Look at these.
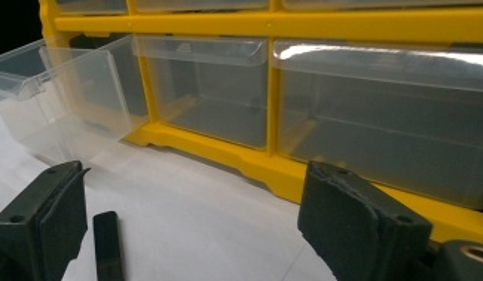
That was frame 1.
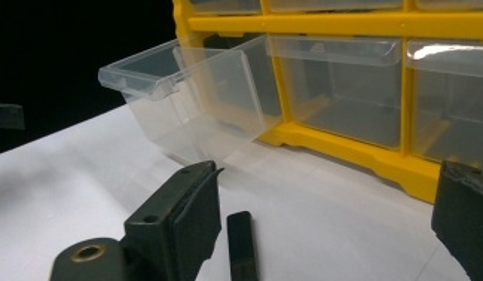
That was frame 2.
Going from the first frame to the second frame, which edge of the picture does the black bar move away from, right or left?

left

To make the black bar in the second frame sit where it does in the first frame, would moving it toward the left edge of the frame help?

yes

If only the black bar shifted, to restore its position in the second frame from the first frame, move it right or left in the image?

right

